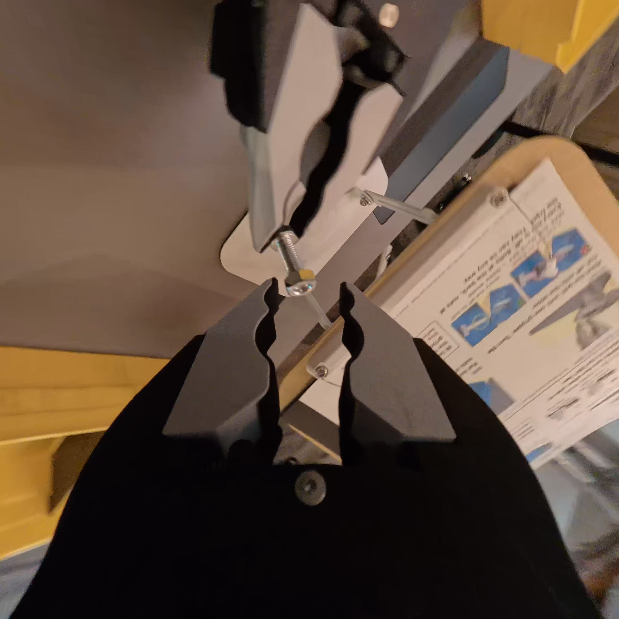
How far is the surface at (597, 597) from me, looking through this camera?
239.5 cm
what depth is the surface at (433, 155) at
39.4 cm
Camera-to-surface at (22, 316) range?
22.6 cm
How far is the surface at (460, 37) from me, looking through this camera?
28.6 cm
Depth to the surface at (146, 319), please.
30.0 cm
